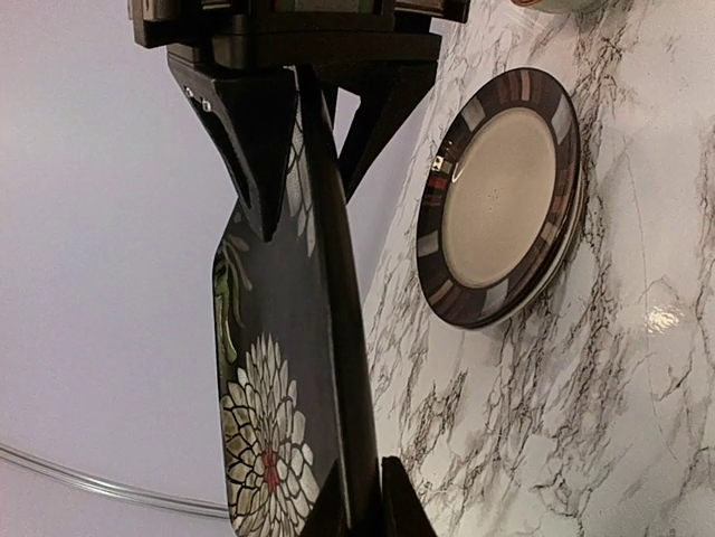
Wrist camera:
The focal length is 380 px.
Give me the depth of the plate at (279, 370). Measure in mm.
147 mm.
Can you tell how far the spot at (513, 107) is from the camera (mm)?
282 mm.
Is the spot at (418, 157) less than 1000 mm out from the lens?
Yes.
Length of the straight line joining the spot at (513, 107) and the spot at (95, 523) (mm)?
986 mm.
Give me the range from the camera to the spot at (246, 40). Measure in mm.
71 mm.
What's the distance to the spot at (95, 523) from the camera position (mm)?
531 mm.
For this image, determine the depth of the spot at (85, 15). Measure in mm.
409 mm.
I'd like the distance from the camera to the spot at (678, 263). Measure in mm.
163 mm.
